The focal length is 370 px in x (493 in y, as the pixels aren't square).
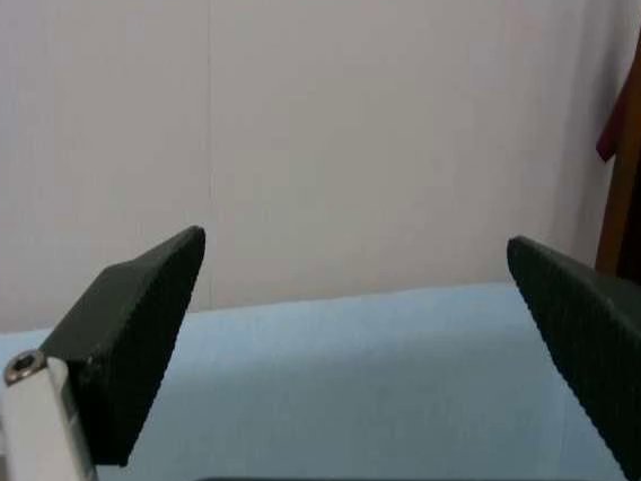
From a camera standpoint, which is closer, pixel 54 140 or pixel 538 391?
pixel 54 140

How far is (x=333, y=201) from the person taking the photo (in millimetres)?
590

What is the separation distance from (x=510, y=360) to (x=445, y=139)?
30.1 cm

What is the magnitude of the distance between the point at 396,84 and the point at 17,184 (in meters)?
0.54

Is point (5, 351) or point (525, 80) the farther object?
point (525, 80)

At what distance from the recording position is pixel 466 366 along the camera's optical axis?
1.879 feet

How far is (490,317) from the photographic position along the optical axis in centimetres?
59.3

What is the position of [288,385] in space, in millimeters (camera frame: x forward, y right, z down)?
(484, -43, 144)

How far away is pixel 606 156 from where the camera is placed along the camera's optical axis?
787mm

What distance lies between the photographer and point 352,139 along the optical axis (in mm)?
587

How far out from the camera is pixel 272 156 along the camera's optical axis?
1.789 feet

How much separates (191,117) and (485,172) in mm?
528

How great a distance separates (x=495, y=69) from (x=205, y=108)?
517mm

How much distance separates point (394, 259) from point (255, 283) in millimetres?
245

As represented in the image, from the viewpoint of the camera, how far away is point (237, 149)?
1.726ft

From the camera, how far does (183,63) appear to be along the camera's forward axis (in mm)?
487

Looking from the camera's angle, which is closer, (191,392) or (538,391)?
(191,392)

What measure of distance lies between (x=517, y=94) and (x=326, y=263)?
0.45 metres

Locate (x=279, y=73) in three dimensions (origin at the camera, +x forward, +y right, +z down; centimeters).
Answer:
(53.4, -6.0, -18.1)

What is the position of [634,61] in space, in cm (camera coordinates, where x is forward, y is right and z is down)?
(73.9, 63.9, -27.3)

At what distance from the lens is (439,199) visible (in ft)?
2.18
